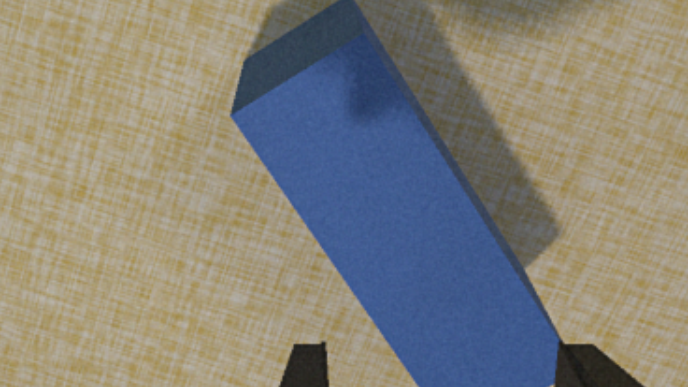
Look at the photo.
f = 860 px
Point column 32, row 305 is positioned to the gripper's left.
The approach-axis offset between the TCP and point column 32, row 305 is 152 mm.
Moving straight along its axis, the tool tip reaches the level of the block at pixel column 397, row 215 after 88 mm.
